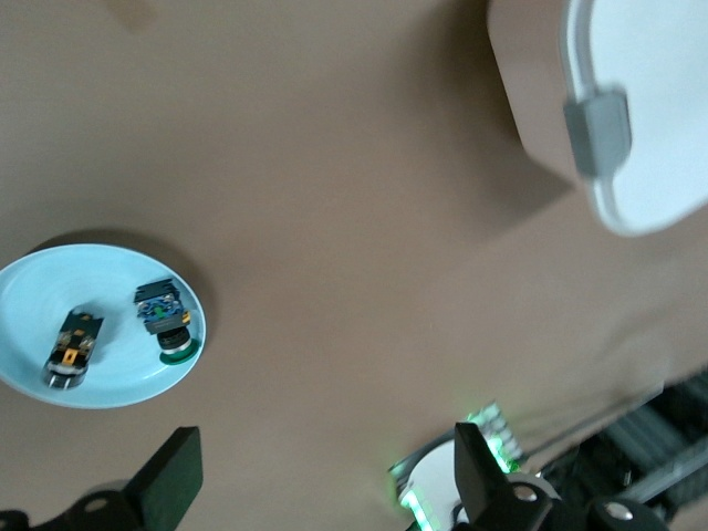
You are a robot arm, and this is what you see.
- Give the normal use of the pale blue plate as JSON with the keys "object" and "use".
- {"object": "pale blue plate", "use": "serving food"}
- How far off is the pale blue plate at pixel (94, 376) from whoever took this picture, in mm?
- about 439 mm
- Estimate the distance that separates the point at pixel (69, 351) and the pale blue plate at pixel (94, 376). (in mm)
- about 73 mm
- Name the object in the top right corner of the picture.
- white container with a grey clip
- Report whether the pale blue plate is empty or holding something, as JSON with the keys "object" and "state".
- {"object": "pale blue plate", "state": "holding something"}
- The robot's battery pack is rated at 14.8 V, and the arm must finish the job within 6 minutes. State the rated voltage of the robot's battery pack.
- 14.8 V
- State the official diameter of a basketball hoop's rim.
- 18 inches (about 46 cm)
- Depth reading at the point at pixel (69, 351), in mm?
- about 378 mm
- Quick one: depth of the spot at (252, 303), in mm?
- about 451 mm
